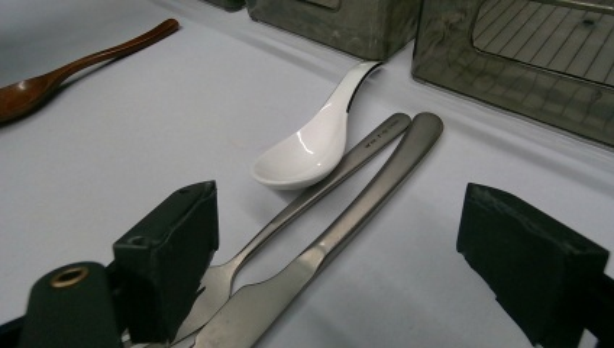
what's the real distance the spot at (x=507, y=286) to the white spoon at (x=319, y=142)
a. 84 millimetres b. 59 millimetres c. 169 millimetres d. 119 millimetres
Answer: d
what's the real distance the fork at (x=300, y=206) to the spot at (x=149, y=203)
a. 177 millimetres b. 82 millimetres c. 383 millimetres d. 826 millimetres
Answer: b
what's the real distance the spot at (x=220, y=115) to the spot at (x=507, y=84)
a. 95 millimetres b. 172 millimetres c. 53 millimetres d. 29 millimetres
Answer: b
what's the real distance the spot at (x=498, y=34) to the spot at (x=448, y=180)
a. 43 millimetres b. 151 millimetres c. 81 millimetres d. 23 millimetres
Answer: b
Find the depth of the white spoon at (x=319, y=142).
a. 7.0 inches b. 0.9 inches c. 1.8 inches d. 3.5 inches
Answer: a
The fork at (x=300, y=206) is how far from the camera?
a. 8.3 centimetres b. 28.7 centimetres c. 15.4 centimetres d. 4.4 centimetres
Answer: c
